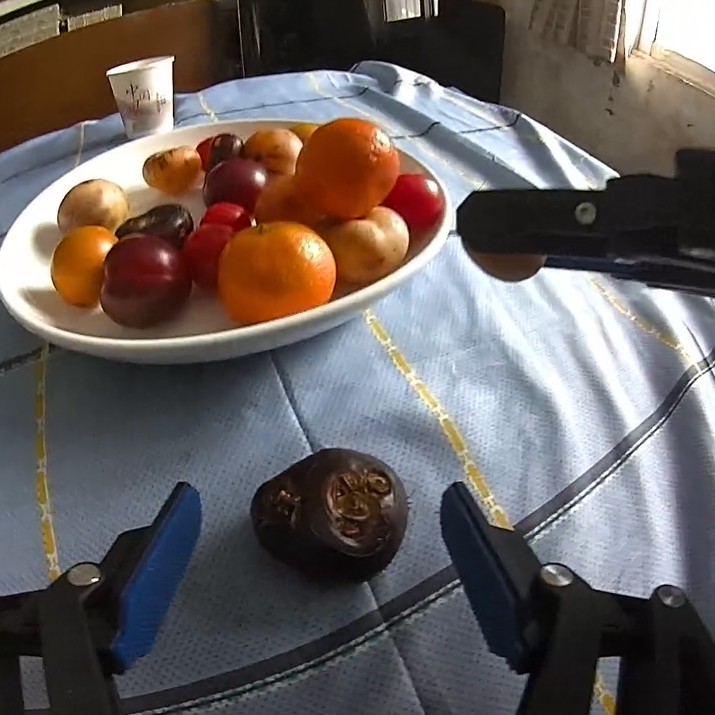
Prompt: If the robot finishes with the tan fruit near (369,249) and moves on to the white paper cup near (141,85), is its sideways motion in the image to the right or left?
Response: left

Prompt: Someone faces the lens and wants the tan fruit near (369,249). Starting from the white paper cup near (141,85), which way should they reach, their right or left?
Response: left

Prompt: If the white paper cup near (141,85) were perfectly sharp in this shot, would any blur on the dark purple fruit near (331,516) come from it being behind the focus or in front of the focus?
Response: in front of the focus

